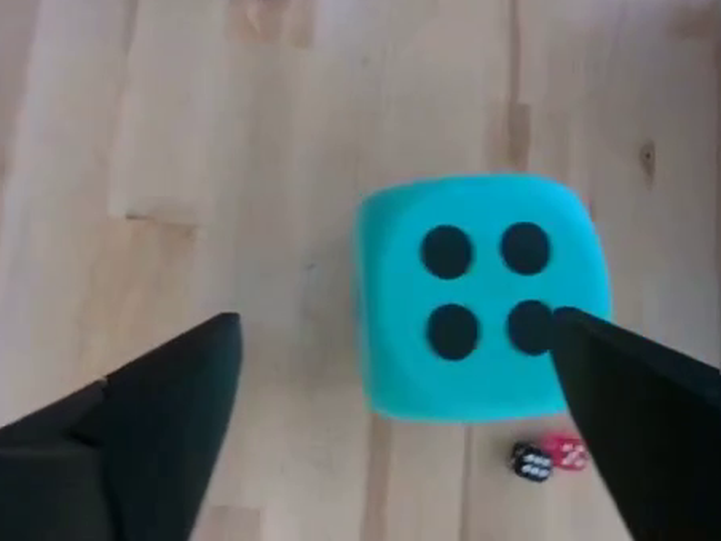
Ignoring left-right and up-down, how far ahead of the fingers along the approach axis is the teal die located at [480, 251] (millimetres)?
59 millimetres.
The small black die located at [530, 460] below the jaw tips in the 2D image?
Yes.
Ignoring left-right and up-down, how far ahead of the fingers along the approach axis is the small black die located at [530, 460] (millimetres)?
82 millimetres.
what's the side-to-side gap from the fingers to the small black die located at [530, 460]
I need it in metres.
Right: 0.063 metres.
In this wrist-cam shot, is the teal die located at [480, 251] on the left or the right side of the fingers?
Right.
